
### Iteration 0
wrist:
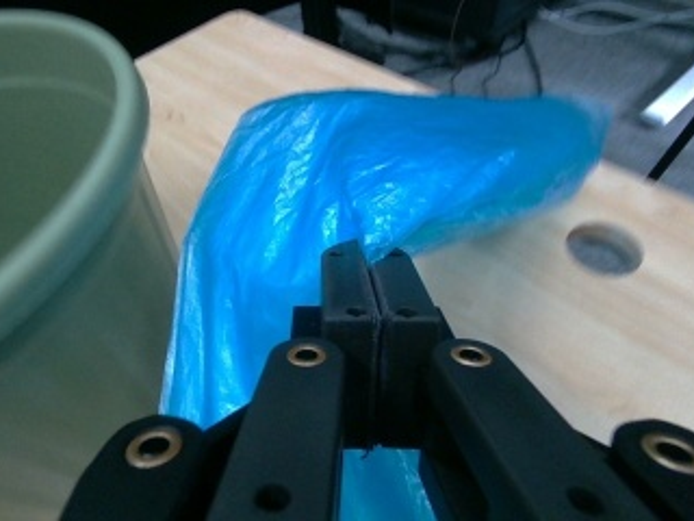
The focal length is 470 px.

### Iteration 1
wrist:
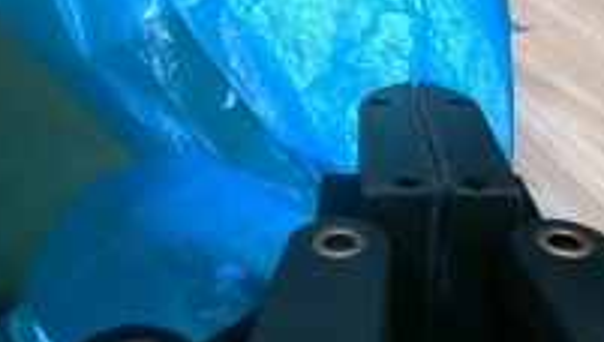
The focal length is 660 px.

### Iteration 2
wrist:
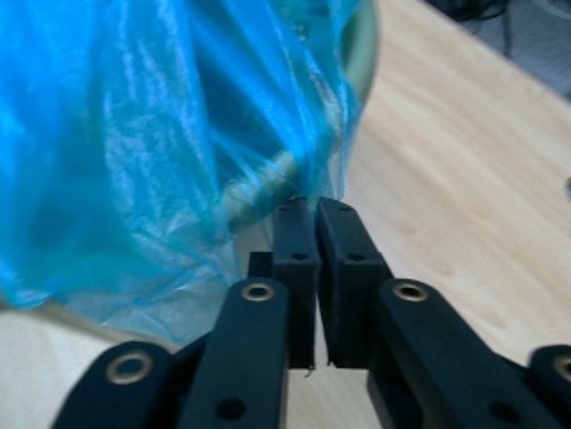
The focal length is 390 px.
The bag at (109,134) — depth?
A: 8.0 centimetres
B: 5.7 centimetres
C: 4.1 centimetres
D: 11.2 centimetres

D: 11.2 centimetres

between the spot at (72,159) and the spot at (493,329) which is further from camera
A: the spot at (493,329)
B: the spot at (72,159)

A: the spot at (493,329)

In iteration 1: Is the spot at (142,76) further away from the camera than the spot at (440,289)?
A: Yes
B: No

A: Yes

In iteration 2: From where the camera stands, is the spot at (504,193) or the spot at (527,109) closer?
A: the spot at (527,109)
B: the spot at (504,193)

B: the spot at (504,193)

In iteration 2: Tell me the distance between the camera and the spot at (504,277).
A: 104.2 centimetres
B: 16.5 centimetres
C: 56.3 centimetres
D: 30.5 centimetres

D: 30.5 centimetres

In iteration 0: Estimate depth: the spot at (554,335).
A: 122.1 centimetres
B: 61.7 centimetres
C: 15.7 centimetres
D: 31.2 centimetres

D: 31.2 centimetres

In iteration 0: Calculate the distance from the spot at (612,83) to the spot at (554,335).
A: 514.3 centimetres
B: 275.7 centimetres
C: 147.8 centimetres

C: 147.8 centimetres

